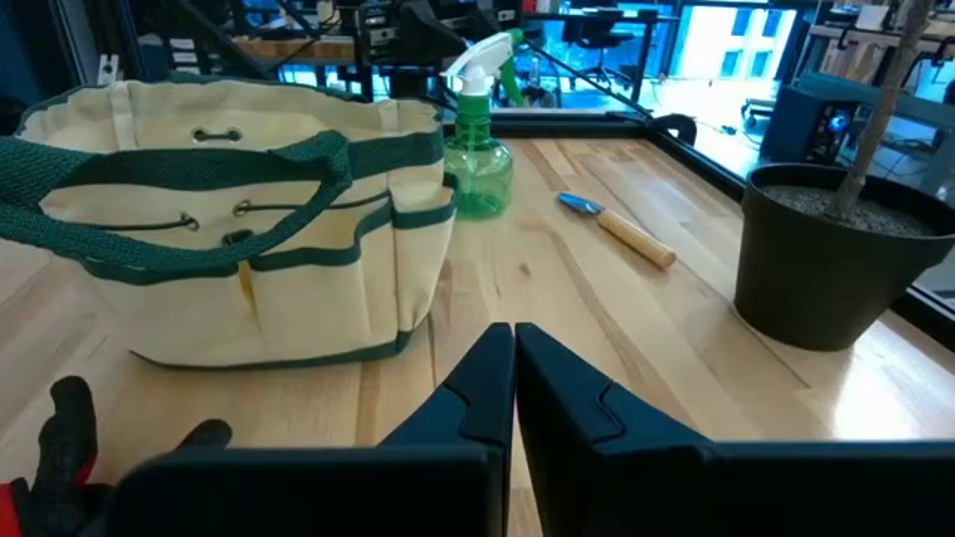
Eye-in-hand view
Prompt: how much to nudge the hand left or right for the handle located at (x=648, y=246)
A) right by 5.5 inches
B) left by 5.5 inches
Response: A) right by 5.5 inches

Prompt: Depth estimate for the handle located at (x=648, y=246), please.
A) 16.8 inches
B) 29.3 inches
C) 51.1 inches
Response: A) 16.8 inches

Prompt: For the green spray bottle located at (x=479, y=161), what's the left/right correction for the gripper?
Response: left by 0.3 inches

Prompt: quick check: the dark plant pot located at (x=824, y=275) left or right of the tool tip
A) right
B) left
Response: A) right

Prompt: Compute the depth of the dark plant pot located at (x=824, y=275) in camera coordinates.
A) 22.3 inches
B) 11.6 inches
Response: B) 11.6 inches

